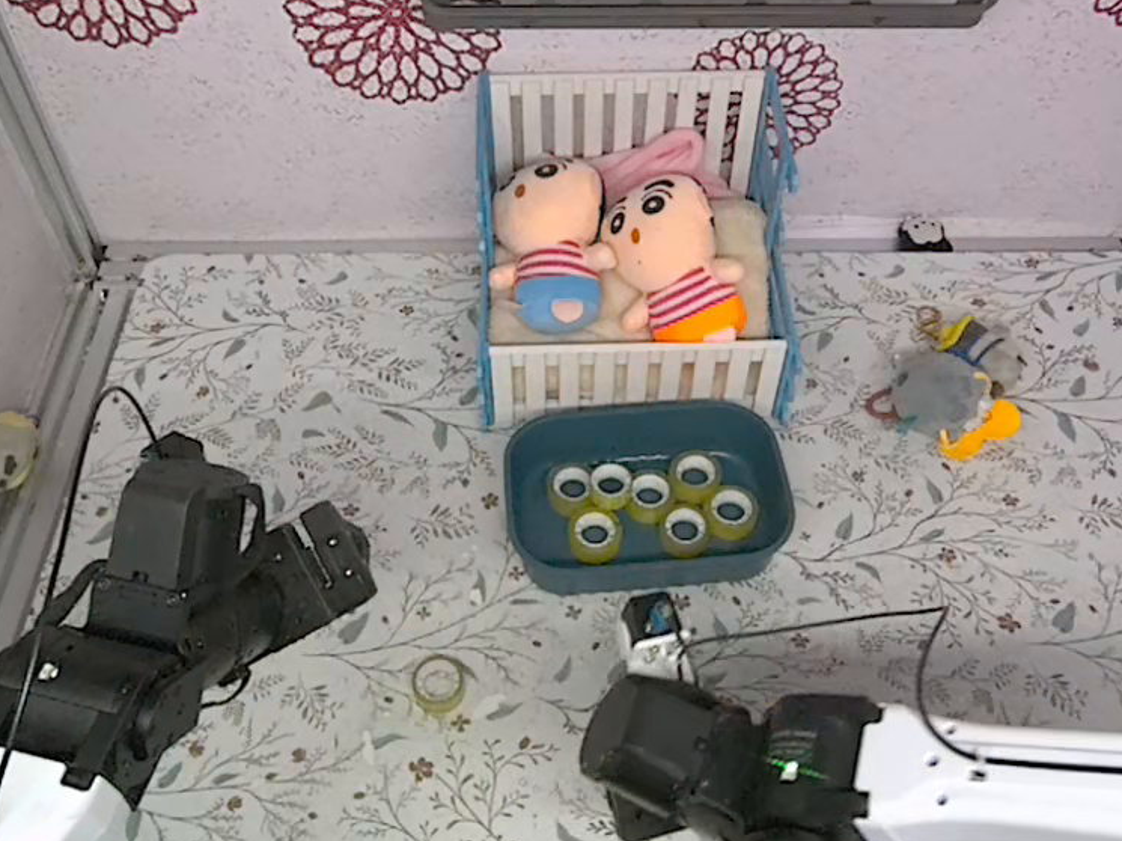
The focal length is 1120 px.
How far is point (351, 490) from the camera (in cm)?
104.8
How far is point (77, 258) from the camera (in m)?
1.259
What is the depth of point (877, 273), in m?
1.230
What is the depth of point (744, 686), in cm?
92.3
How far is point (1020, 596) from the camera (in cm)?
97.5
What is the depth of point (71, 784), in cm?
47.8
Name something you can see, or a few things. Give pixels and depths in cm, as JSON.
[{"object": "plush doll orange shorts", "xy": [660, 241], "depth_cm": 104.2}, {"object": "small yellow white plush ball", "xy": [3, 446], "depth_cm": 104.7}, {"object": "plush doll blue shorts", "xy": [550, 219], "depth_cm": 107.8}]
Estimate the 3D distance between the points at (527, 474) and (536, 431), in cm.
4.9
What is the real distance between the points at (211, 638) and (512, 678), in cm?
38.3
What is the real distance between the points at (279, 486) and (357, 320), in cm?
21.0
